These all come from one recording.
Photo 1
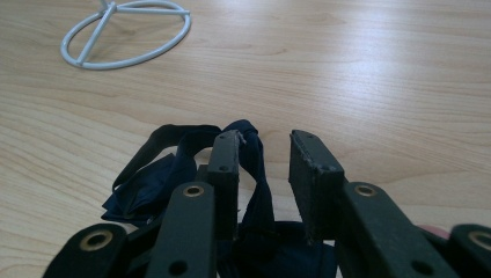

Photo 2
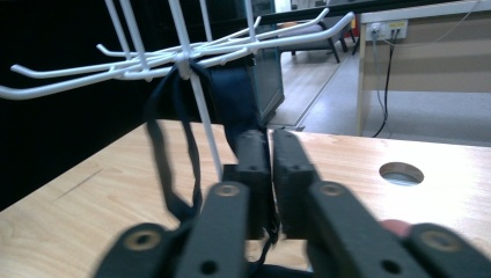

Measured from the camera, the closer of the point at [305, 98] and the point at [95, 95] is the point at [95, 95].
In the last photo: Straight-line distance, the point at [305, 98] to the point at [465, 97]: 111.8 cm.
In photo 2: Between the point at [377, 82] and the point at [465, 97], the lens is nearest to the point at [377, 82].
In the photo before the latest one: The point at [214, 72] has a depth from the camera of 21.7 cm.
